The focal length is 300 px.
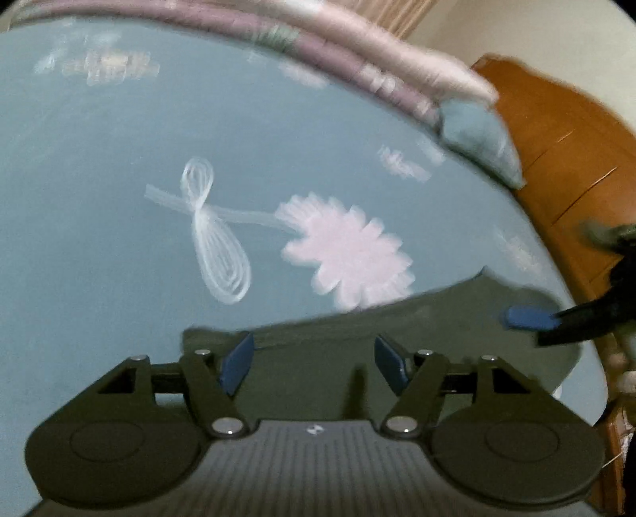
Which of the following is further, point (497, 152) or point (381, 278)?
point (497, 152)

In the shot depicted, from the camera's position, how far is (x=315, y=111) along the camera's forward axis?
1.549ft

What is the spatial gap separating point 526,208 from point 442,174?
568 mm

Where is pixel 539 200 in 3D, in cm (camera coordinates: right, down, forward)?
(82.0, -25.0, 83.5)

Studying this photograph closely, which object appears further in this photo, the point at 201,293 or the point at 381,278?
the point at 381,278

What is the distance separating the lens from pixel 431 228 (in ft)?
1.27

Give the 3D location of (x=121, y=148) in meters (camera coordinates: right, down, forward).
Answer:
(-0.175, -0.109, 0.212)

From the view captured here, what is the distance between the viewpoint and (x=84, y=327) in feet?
0.41

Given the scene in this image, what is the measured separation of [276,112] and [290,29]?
1.679ft

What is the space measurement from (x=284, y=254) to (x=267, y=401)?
0.12 meters

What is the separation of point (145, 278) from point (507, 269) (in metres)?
0.55

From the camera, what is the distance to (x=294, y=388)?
0.527ft

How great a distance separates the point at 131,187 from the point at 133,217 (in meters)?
0.03

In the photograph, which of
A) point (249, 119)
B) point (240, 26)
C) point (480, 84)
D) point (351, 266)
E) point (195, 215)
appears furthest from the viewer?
point (480, 84)

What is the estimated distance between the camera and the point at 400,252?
0.31m

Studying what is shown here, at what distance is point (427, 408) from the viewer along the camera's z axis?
0.215 ft

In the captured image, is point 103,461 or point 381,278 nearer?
point 103,461

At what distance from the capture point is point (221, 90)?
1.201 ft

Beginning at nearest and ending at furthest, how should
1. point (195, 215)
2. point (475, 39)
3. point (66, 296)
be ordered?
point (66, 296) → point (195, 215) → point (475, 39)

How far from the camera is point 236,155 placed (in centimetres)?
27.9

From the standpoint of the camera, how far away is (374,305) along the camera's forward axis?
23.9cm

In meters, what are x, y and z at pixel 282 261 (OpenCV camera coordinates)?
(-0.024, -0.006, 0.223)

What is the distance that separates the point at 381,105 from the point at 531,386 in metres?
0.88
